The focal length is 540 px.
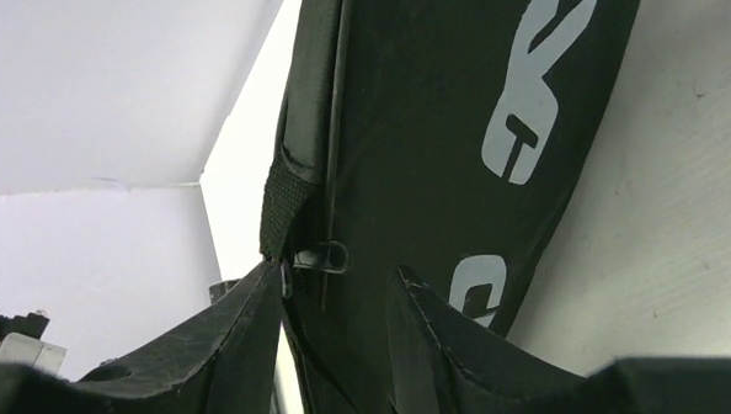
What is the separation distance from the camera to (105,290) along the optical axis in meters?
0.846

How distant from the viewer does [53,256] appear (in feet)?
2.720

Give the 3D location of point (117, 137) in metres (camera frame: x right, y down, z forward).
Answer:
(-0.386, -0.108, 0.813)

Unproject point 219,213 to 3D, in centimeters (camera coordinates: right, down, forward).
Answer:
(-25.6, 1.2, 92.6)

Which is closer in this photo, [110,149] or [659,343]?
[659,343]

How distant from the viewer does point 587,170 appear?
32.2 centimetres

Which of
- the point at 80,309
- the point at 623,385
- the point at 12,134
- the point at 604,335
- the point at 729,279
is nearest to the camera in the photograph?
the point at 623,385

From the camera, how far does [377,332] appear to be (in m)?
0.191

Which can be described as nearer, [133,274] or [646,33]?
[646,33]

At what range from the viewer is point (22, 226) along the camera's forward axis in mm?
826

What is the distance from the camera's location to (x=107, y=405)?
0.138ft

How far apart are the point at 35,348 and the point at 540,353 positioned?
294mm

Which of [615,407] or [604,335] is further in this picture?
[604,335]

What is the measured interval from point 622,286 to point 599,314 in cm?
2.3

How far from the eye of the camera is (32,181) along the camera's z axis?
0.834m

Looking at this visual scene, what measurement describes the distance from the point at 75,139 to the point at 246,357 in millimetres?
823

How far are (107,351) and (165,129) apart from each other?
35.8 cm

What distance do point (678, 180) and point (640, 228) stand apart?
0.108 feet

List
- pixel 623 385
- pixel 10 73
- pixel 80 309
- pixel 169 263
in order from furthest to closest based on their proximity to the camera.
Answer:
1. pixel 169 263
2. pixel 80 309
3. pixel 10 73
4. pixel 623 385

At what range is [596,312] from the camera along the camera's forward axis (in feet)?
1.056

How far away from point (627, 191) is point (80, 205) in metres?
0.860

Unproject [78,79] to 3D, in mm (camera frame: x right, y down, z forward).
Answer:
(-382, -169, 689)

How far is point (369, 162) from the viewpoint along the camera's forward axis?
0.154 meters
